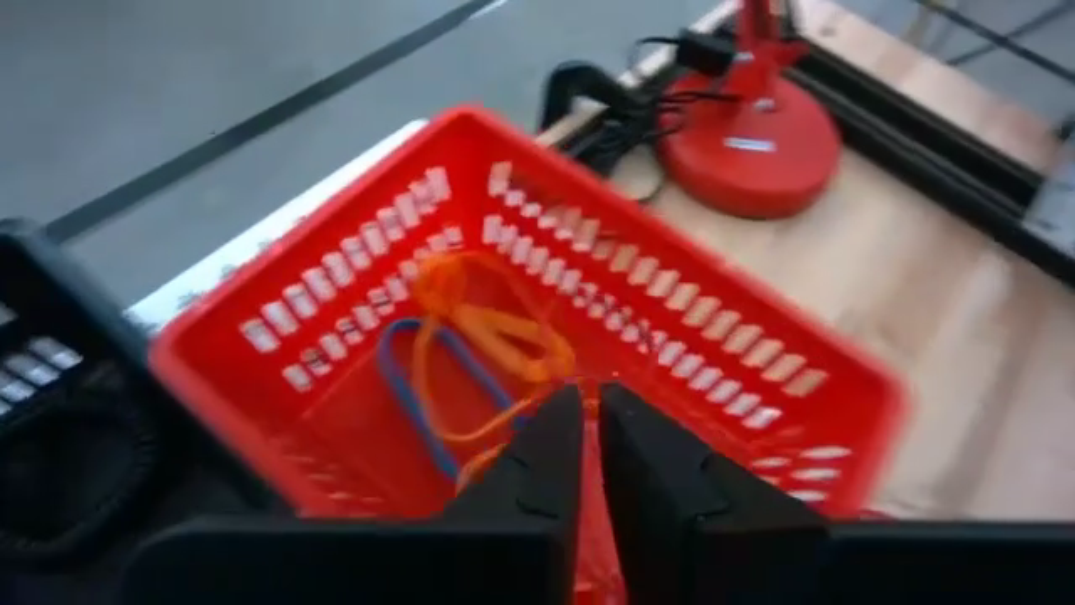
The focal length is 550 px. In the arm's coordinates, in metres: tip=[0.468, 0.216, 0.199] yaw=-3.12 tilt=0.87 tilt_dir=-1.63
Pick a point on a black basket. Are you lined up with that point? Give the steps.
Black basket: at (66, 387)
Where the gripper would land, going straight down: (525, 540)
Offset right in the image ~ -0.148 m
Offset up in the image ~ 0.021 m
Image right, in the arm's axes = (cos(yaw), sin(yaw)) = (cos(-3.12), sin(-3.12)) = (-1.000, -0.022)
Image up, in the arm's axes = (-sin(yaw), cos(yaw)) = (0.022, -1.000)
Move = offset right * image right + offset up * image up = -0.148 * (-1.000, -0.022) + 0.021 * (0.022, -1.000) = (0.148, -0.018) m
Goal = tip + move = (0.468, 0.216) + (0.148, -0.018) = (0.616, 0.198) m
Length of the move = sqrt(0.148**2 + (-0.018)**2) = 0.149 m
Lined up (within 0.02 m)? 0.149 >= 0.02, so no
